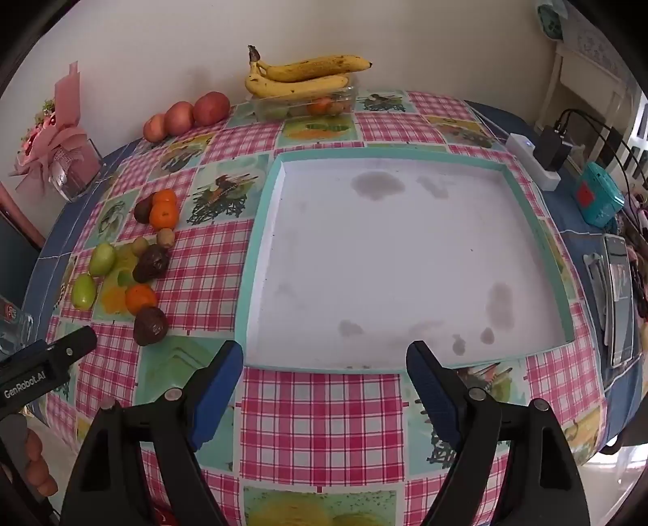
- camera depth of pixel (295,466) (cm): 14.1
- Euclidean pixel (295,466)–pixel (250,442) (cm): 3.8
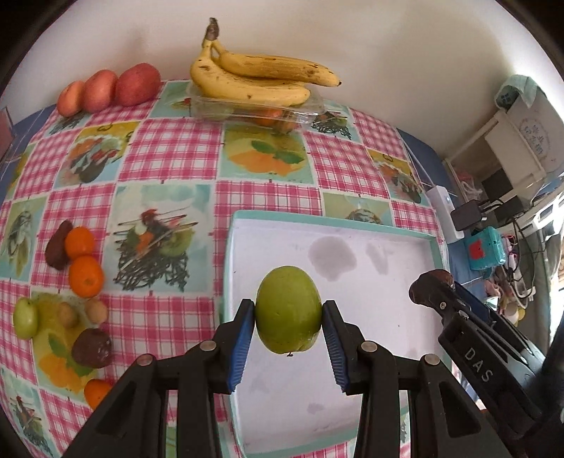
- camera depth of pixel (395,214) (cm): 28.8
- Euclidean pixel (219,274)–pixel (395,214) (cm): 25.3
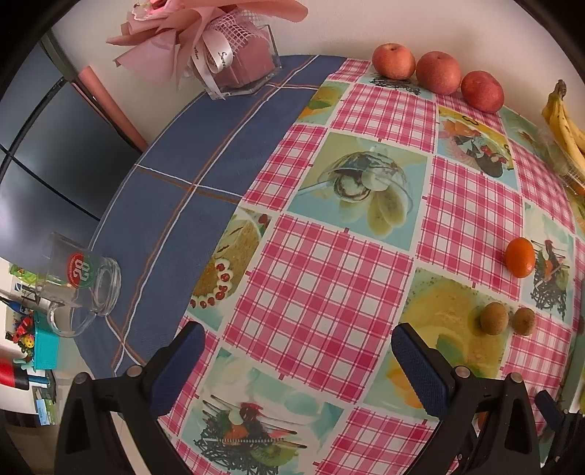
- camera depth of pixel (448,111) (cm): 20.2
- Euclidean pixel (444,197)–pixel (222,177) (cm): 23.4
